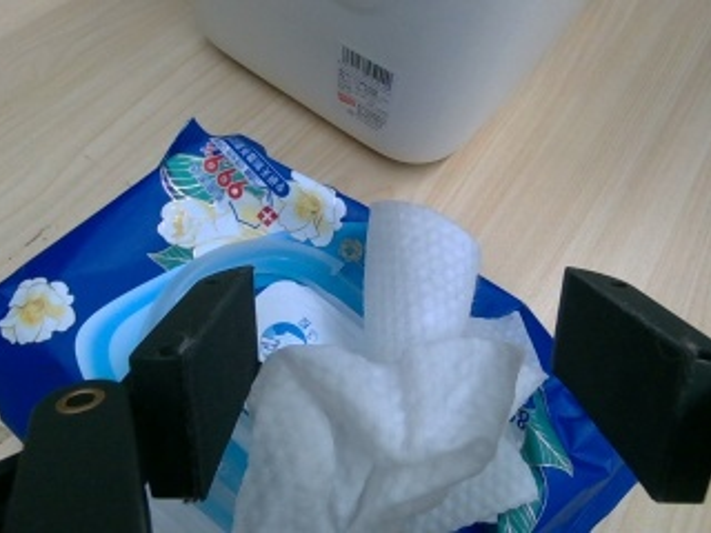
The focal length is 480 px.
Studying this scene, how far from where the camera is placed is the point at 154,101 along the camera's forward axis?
25.0cm

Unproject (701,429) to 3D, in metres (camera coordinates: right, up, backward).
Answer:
(0.050, -0.024, -0.068)

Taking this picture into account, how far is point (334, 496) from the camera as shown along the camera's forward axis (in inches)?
3.64

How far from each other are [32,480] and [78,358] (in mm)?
97

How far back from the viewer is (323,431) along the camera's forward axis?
9.7cm

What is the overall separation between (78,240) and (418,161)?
0.489 feet

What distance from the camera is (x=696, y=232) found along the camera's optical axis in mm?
247

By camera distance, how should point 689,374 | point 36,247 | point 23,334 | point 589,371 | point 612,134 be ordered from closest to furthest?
point 689,374 → point 589,371 → point 23,334 → point 36,247 → point 612,134

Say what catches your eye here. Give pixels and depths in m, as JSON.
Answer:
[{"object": "barcode label", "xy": [369, 72], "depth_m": 0.195}, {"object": "white wipe", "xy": [394, 400], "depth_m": 0.096}]

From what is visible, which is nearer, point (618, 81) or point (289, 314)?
point (289, 314)

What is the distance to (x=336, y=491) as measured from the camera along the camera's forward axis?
9.3cm

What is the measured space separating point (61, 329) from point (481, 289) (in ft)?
0.45

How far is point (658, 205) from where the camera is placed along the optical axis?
253 millimetres

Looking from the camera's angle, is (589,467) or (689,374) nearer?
(689,374)

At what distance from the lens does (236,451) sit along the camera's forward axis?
11.7cm

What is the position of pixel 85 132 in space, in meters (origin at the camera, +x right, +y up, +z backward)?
(-0.133, 0.066, -0.238)

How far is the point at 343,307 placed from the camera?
164mm

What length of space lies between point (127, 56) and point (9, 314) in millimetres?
175
